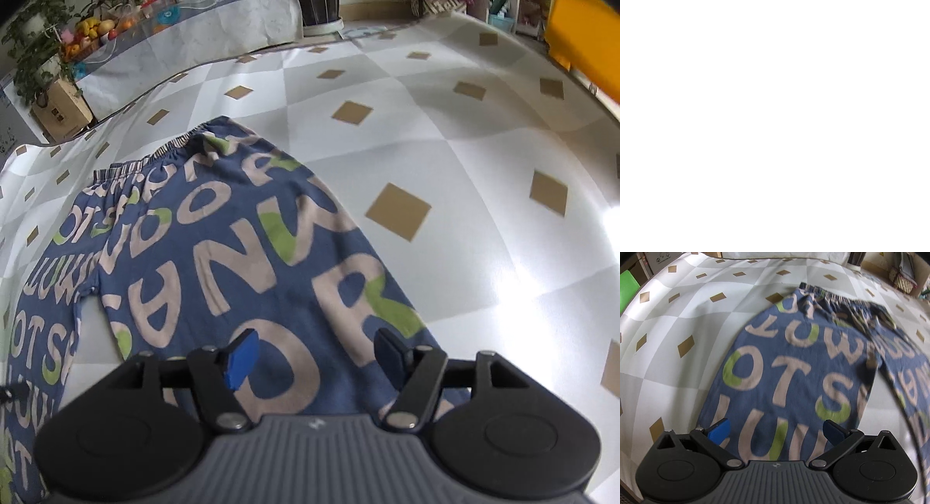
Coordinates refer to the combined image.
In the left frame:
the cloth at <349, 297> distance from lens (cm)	19.7
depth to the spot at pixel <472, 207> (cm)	22.4
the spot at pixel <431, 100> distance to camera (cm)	31.5
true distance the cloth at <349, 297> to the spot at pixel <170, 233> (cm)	18.1
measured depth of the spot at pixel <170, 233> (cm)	25.3
